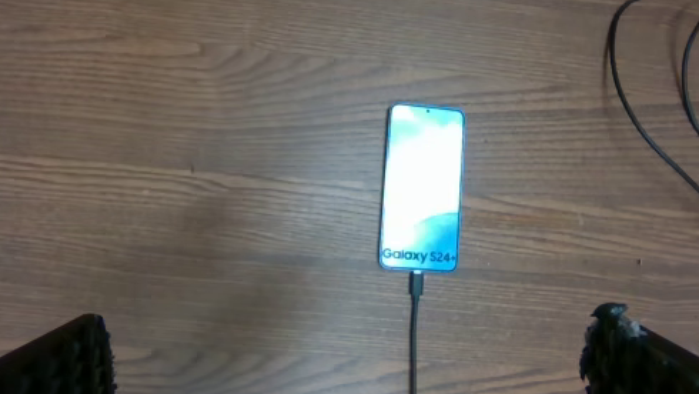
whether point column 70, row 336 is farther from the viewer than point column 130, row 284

no

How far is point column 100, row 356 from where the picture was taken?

about 4 inches

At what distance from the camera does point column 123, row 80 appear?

about 17 inches

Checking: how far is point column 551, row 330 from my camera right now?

about 18 inches

